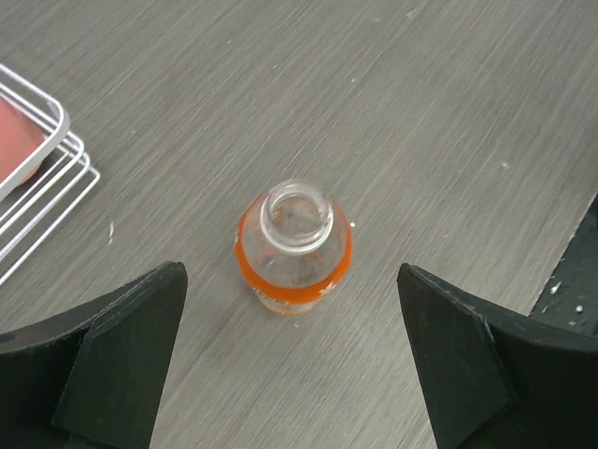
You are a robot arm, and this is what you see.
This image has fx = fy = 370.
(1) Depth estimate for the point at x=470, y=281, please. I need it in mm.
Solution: Approximately 362 mm.
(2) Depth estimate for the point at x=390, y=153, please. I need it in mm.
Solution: Approximately 398 mm.
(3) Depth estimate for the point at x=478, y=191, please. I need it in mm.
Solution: Approximately 390 mm.
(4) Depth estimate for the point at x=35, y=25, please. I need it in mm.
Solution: Approximately 422 mm.
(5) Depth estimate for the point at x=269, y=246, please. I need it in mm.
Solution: Approximately 162 mm.
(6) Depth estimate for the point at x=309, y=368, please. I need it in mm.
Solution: Approximately 333 mm.
